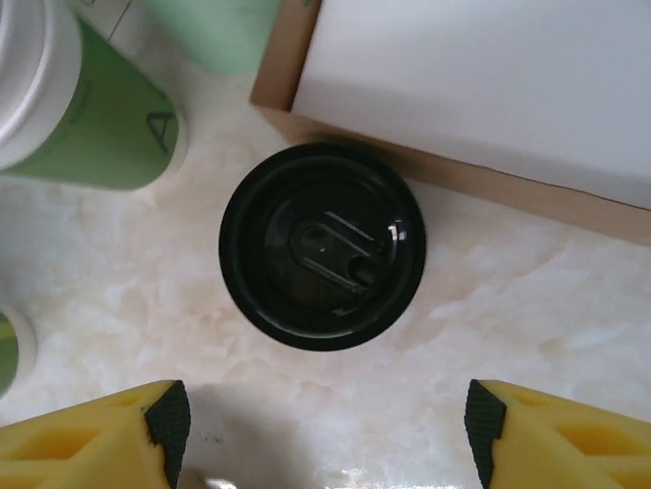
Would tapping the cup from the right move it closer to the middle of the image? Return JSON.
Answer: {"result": "no"}
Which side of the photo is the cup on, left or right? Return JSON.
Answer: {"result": "left"}
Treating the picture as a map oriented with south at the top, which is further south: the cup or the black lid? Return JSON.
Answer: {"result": "the cup"}
